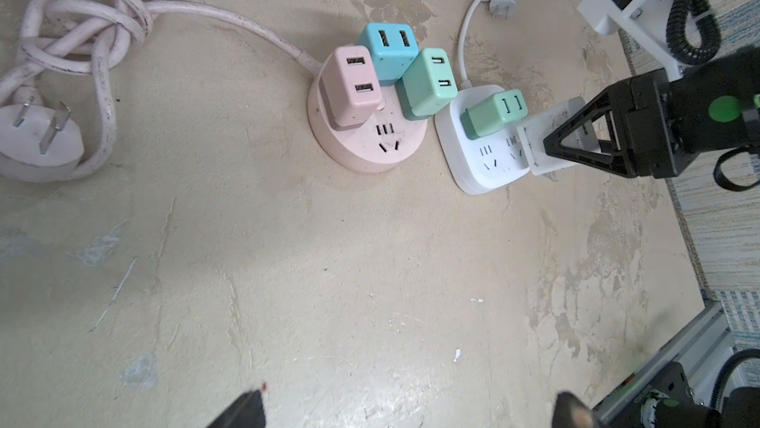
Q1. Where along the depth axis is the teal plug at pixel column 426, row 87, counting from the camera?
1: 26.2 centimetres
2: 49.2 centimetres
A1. 1

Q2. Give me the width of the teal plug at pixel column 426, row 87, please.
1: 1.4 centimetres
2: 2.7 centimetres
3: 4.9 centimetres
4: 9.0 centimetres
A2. 3

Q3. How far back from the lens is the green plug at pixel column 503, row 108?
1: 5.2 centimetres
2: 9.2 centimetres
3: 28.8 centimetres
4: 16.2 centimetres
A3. 3

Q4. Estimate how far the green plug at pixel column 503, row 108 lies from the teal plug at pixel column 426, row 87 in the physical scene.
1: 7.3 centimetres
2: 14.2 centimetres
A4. 1

